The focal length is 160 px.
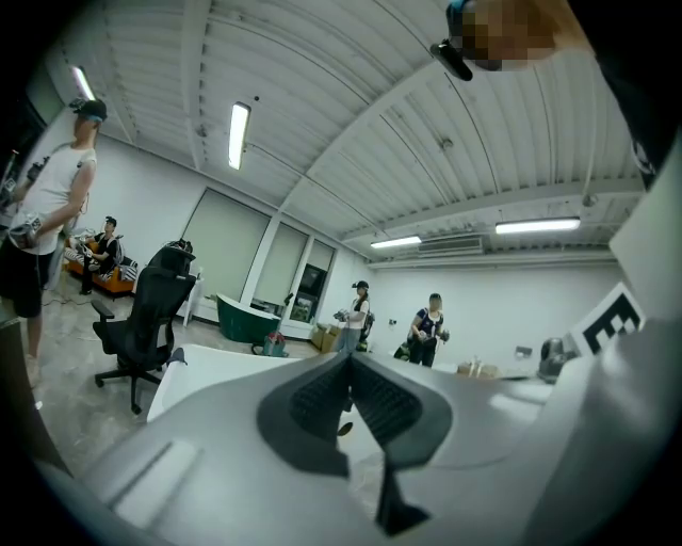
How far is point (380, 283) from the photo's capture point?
4.556 meters

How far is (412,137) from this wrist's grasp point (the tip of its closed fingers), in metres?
1.969

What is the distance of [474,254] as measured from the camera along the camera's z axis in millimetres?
2486

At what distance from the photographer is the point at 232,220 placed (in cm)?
280.4

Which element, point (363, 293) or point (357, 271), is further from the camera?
point (357, 271)

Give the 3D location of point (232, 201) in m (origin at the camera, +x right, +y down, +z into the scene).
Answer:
(-2.293, -1.473, 2.765)

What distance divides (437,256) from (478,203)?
5.144 feet

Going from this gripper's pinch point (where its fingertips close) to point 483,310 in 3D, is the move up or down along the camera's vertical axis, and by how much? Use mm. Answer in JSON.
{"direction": "down", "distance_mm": 682}

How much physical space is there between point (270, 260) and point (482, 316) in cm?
443.6

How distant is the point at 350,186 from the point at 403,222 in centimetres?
106.8

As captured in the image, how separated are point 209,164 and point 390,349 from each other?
18.187 feet

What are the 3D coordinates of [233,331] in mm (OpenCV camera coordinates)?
(-1797, 963, 2235)

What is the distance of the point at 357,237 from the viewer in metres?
3.481

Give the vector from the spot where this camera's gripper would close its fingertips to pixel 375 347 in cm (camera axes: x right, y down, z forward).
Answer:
(81.9, 191.0, 382.6)

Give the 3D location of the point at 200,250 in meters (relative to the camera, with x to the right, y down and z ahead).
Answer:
(-2.734, -0.425, 2.455)

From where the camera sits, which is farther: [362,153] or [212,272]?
[212,272]

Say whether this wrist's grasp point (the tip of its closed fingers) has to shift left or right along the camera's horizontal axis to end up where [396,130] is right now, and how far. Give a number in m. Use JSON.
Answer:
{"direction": "right", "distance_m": 0.521}

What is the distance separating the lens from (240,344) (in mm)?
2223

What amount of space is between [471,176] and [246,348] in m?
3.931

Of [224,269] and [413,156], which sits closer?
[413,156]

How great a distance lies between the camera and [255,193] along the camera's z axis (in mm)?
2743

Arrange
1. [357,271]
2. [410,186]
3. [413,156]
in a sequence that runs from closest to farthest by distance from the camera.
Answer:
[413,156] → [410,186] → [357,271]

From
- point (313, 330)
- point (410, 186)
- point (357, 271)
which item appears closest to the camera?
point (410, 186)

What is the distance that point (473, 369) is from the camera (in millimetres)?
1699

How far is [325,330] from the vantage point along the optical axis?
326.2 centimetres

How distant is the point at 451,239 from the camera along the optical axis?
255.9 cm

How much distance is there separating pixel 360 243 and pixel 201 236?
359.2 cm
